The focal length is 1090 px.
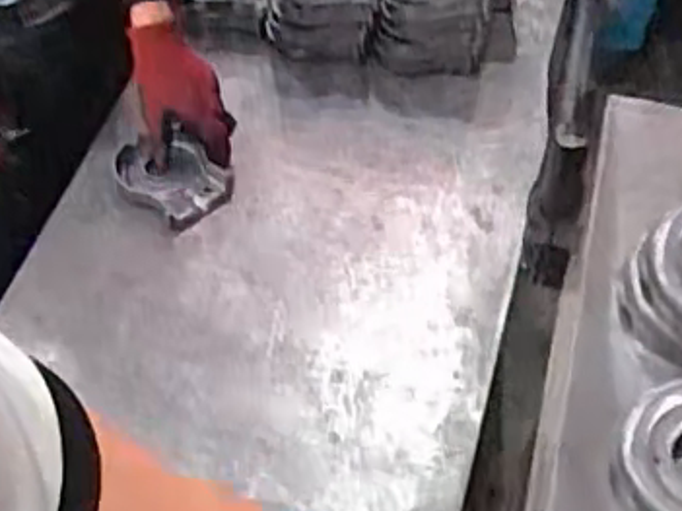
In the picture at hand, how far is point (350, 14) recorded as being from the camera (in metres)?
1.308

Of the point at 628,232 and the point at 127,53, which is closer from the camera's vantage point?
the point at 628,232

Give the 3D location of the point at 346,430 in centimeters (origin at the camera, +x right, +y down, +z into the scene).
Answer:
(0.6, 16.8, 104.7)

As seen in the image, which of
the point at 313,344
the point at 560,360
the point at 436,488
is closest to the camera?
the point at 560,360

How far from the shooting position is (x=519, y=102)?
1.313m

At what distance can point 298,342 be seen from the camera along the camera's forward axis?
1.137 meters

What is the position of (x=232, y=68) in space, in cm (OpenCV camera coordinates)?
(-13.4, -22.9, 133.3)

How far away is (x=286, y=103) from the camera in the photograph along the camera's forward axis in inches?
53.88

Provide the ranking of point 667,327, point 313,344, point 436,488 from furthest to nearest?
point 313,344
point 436,488
point 667,327

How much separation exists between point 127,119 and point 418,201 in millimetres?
345

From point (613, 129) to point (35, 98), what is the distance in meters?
0.707

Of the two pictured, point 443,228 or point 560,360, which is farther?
point 443,228

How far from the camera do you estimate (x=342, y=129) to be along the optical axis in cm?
133.7

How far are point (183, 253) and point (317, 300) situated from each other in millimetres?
164

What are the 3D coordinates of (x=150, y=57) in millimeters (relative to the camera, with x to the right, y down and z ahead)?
(-210, -219, 1197)

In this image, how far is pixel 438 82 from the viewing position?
1346 millimetres

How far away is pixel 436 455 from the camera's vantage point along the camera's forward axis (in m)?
1.026

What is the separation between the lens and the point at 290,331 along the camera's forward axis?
1.145 meters

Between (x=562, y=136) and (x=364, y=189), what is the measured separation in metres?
0.439

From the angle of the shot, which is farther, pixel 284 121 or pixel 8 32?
pixel 284 121

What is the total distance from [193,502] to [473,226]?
0.862 meters

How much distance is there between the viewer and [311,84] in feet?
4.595

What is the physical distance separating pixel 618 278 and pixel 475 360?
1.329 feet
